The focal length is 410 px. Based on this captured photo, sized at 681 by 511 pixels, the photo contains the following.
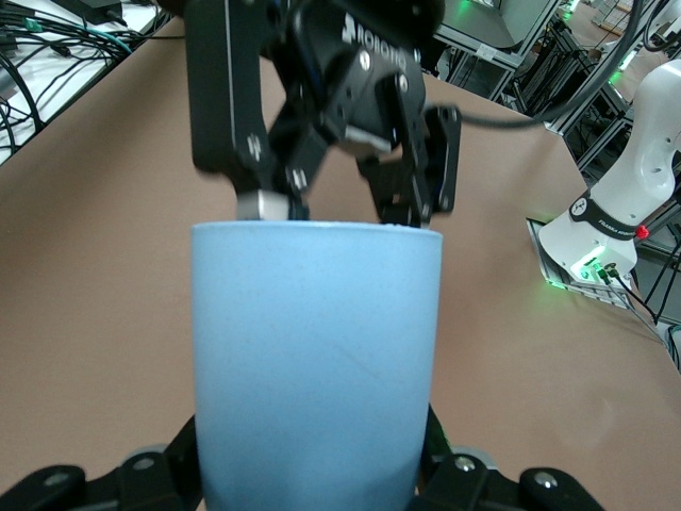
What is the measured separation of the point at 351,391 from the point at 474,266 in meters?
0.703

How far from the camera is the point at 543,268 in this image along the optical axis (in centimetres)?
84.6

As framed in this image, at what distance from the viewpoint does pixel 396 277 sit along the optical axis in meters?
0.117

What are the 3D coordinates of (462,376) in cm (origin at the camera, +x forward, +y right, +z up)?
(60.2, 17.3, -17.0)

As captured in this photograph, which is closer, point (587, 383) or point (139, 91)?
point (587, 383)

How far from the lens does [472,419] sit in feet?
1.838

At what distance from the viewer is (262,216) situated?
143 millimetres

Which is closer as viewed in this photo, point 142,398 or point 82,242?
point 142,398

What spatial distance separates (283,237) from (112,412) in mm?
418

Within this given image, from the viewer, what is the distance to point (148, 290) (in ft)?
1.711

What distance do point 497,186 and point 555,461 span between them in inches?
24.91

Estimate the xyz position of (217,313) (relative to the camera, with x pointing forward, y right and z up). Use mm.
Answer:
(117, -36, -15)

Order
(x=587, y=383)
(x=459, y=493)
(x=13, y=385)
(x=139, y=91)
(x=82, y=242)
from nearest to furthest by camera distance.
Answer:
(x=459, y=493), (x=13, y=385), (x=82, y=242), (x=587, y=383), (x=139, y=91)

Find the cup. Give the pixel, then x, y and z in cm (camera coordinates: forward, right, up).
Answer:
[317,362], at (11.1, -0.7, -2.8)

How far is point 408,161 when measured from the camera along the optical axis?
21.0 cm

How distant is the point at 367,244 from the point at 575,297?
847 millimetres

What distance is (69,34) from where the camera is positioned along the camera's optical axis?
0.742 meters

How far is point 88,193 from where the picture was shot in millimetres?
584
